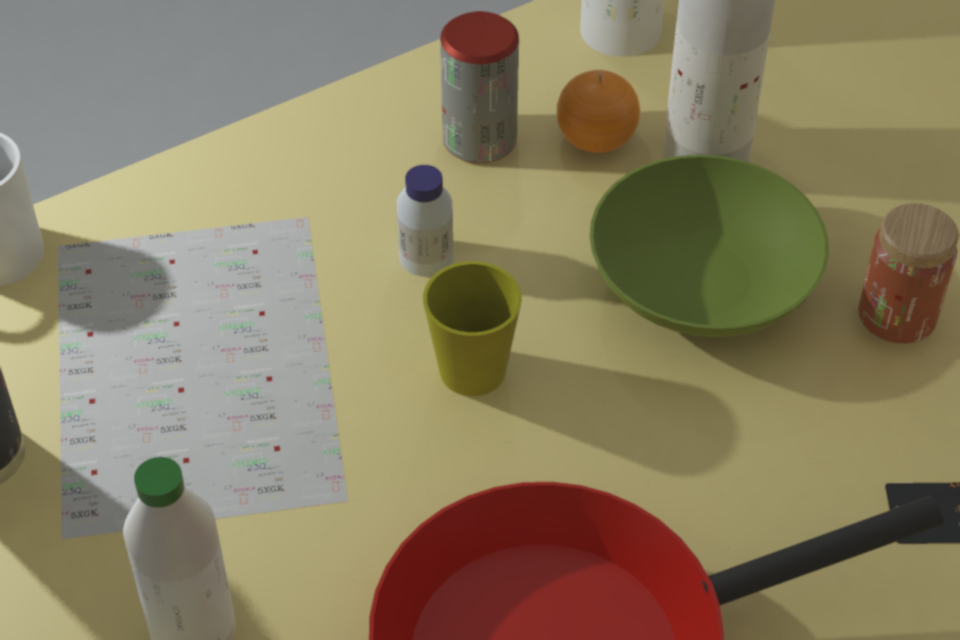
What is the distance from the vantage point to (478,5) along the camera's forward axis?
2.86 metres

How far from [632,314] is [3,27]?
66.38 inches

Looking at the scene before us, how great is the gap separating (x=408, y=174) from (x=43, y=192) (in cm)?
129.3

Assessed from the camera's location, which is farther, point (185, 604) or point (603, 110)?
point (603, 110)

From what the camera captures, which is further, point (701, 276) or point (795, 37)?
point (795, 37)

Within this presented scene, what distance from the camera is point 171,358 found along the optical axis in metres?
1.43

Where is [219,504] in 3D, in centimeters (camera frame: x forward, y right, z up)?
(133.4, -19.3, -13.7)

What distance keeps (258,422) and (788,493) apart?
1.332ft

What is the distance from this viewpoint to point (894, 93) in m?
1.63

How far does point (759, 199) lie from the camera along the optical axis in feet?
4.92

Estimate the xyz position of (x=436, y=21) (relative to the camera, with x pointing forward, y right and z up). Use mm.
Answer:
(2835, -69, 471)

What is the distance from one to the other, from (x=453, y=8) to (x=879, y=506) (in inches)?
66.27

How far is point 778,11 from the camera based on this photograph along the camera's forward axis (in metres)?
1.70

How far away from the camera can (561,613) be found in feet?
4.16

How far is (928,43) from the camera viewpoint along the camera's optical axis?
5.493 feet

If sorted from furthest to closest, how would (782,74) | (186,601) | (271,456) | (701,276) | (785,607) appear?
(782,74) → (701,276) → (271,456) → (785,607) → (186,601)

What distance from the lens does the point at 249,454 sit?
136.4 cm
